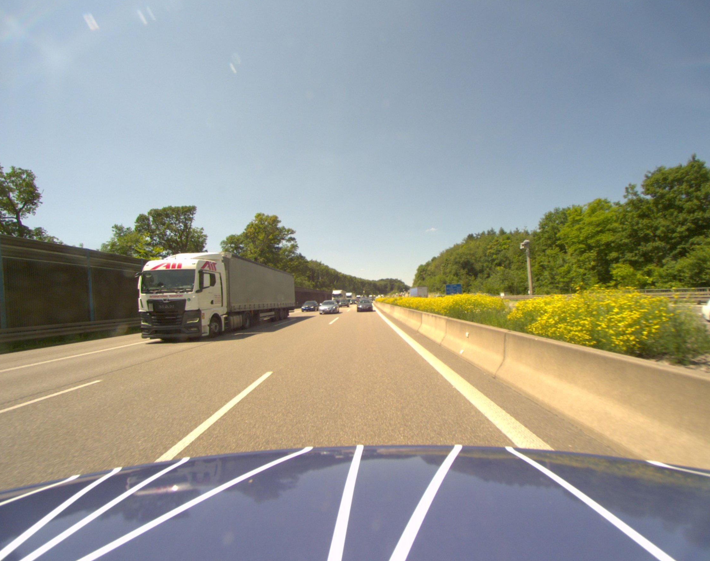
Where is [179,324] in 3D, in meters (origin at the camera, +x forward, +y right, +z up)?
(11.63, -6.98, -1.80)

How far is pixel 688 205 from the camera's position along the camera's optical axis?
22573 mm

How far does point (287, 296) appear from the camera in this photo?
24.9 m

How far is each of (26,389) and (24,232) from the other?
52849 millimetres

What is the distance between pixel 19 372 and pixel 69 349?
5076mm

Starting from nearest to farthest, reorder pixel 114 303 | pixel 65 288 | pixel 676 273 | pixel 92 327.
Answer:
pixel 65 288 < pixel 92 327 < pixel 114 303 < pixel 676 273

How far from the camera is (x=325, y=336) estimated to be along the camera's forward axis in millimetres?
12443

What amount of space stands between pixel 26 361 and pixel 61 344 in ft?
16.0

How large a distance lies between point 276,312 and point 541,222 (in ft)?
193

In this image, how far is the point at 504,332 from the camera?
19.6 feet

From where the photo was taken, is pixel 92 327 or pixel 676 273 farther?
pixel 676 273

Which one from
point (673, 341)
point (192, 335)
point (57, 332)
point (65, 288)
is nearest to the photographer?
point (673, 341)

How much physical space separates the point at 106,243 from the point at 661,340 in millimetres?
76943

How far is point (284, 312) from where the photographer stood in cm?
2402

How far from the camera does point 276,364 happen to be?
24.4 feet

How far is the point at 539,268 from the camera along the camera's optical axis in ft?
181

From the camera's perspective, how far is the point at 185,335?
11628 mm

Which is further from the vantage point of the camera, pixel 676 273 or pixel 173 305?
pixel 676 273

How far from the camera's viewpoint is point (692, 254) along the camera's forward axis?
22540 mm

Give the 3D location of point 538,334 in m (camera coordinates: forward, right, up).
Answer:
(4.36, 2.83, -0.84)

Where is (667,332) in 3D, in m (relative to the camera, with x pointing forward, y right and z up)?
(3.33, 3.71, -0.63)

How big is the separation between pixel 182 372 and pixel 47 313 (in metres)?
13.0

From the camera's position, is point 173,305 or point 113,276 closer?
point 173,305
